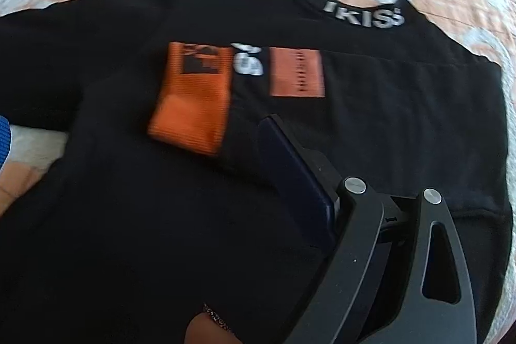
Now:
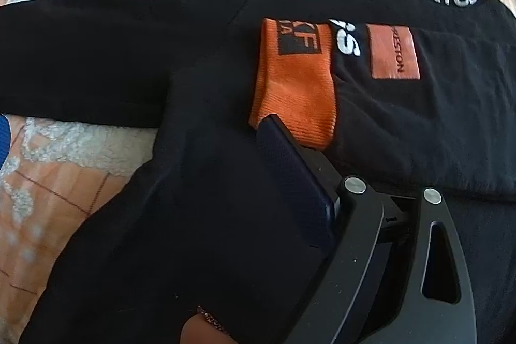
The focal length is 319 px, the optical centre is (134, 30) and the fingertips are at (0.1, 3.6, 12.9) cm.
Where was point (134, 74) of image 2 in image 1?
[57, 86]
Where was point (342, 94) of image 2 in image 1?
[234, 109]
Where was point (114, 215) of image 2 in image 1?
[32, 202]
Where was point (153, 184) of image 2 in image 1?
[61, 178]
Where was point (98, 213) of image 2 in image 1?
[21, 199]
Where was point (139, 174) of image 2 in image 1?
[53, 169]
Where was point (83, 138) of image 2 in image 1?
[16, 138]
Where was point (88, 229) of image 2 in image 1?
[12, 212]
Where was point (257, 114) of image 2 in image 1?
[153, 124]
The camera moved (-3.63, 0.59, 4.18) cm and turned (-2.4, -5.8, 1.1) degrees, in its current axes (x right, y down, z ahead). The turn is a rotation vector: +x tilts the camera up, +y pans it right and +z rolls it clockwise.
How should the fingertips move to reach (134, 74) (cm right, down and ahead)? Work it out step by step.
In image 1: (57, 86)
Lens distortion: small
With the camera's turn undone = (57, 86) rotated by (2.4, 5.8, -1.1) degrees = (92, 73)
Disparity in x = 92 - 134 = -42 px
Pixels from centre = 92 - 134 = -42 px
Depth = (focal length * move right - pixels from centre * move ahead) / disparity = (319 * (-3.63) - (-42) * 4.18) / (-42) = (-1157.97 - (-175.56)) / (-42) = -982.41 / (-42) = 23.4 cm
Right of the camera = (x - centre x) * depth / focal length = (134 - 134) * 23.4 / 319 = 0.0 cm
Down from the camera = (y - centre y) * depth / focal length = (74 - 30) * 23.4 / 319 = 3.2 cm
Offset = (right, down, depth) - fingertips = (0.0, 3.2, 23.4) - (0.1, 3.6, 12.9) = (-0.1, -0.4, 10.5) cm
If I closed now, would that point be between the fingertips? no
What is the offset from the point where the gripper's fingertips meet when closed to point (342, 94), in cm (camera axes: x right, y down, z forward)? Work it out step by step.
In image 1: (234, 109)
Lens distortion: too large to triangulate
Depth ≈ 16.2 cm
Right of the camera ≈ 12.8 cm
Down from the camera ≈ 3.9 cm
Offset = (right, down, depth) - fingertips = (12.8, 3.9, 16.2) - (0.1, 3.6, 12.9) = (12.7, 0.3, 3.3) cm
If I closed now, would that point be between the fingertips? no
